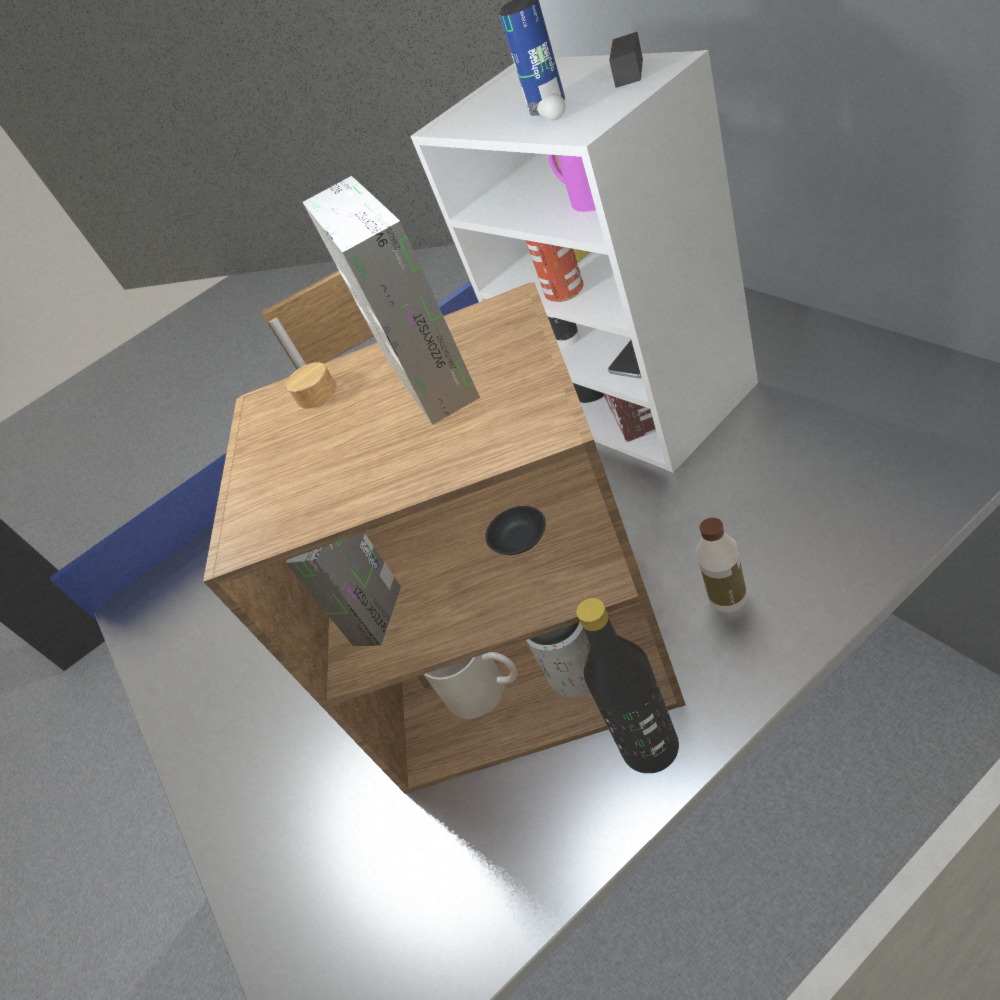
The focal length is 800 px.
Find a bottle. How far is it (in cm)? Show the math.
Pixel: (627, 693)
Edges: (594, 698), (652, 671)
Size in pixels = sqrt((652 - 594)**2 + (698 - 671)**2) = 64 px
Real size ~ 7.1 cm
Distance from the camera = focal length * real size / size in pixels = 800 * 7.1 / 64 = 88.8 cm
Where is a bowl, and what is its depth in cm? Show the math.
Pixel: (515, 530)
Edges: (487, 544), (543, 517)
Size in pixels = sqrt((543 - 487)**2 + (544 - 517)**2) = 62 px
Real size ~ 7.8 cm
Distance from the camera = focal length * real size / size in pixels = 800 * 7.8 / 62 = 100.6 cm
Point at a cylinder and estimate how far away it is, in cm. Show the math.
Pixel: (311, 385)
Edges: (293, 397), (329, 373)
Size in pixels = sqrt((329 - 293)**2 + (397 - 373)**2) = 43 px
Real size ~ 5.1 cm
Distance from the camera = focal length * real size / size in pixels = 800 * 5.1 / 43 = 94.9 cm
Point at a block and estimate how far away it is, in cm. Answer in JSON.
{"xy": [626, 59], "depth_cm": 105.0}
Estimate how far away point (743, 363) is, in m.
1.38
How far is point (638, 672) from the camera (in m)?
0.88
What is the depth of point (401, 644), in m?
0.96
